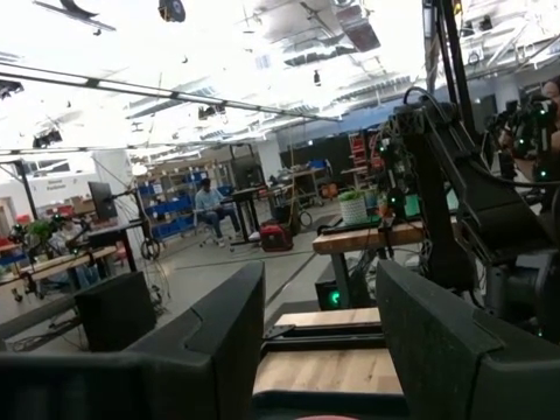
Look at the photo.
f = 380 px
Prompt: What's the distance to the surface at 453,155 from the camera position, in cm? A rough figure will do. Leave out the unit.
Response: 50

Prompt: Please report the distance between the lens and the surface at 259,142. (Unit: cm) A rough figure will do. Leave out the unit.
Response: 633

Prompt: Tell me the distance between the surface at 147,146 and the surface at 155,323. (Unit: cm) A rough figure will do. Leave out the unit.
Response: 306

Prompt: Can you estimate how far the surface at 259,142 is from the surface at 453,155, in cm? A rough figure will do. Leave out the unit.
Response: 595

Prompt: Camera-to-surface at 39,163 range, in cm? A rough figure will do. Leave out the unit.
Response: 481

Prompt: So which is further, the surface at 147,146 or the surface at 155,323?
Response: surface at 147,146

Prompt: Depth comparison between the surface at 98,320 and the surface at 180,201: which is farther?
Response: surface at 180,201

